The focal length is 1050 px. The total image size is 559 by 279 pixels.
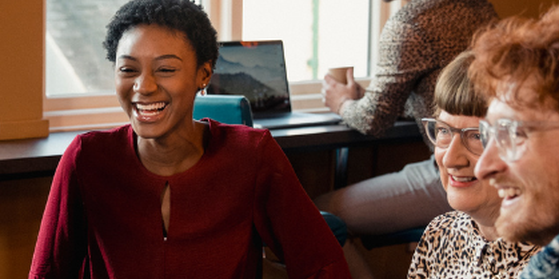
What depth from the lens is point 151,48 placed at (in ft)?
7.34

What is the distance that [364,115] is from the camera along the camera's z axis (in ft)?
11.9

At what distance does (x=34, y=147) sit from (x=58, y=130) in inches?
16.7

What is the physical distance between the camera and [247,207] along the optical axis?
213cm

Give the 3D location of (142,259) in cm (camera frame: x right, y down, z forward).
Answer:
(-27, 24, 209)

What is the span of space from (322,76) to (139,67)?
2.24 meters

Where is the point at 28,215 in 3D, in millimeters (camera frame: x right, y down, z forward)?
(-806, 244, 3328)

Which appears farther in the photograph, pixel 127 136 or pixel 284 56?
pixel 284 56

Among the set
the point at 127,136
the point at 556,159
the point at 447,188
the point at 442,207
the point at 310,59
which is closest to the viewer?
the point at 556,159

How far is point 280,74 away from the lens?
12.6ft

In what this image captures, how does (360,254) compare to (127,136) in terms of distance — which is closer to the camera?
(127,136)

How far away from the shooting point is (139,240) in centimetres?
210

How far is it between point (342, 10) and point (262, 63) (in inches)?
32.2

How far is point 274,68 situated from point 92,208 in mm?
1783

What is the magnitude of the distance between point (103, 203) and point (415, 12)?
5.98 feet

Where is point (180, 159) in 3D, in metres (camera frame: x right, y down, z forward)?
(-0.20, 0.04, 2.18)

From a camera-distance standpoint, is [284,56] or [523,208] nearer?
[523,208]

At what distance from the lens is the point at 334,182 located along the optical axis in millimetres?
3961

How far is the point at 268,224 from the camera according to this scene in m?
2.14

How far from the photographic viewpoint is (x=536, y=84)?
3.86ft

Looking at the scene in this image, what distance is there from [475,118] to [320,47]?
102 inches

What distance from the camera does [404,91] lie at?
361 centimetres

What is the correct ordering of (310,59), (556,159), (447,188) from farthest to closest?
(310,59)
(447,188)
(556,159)
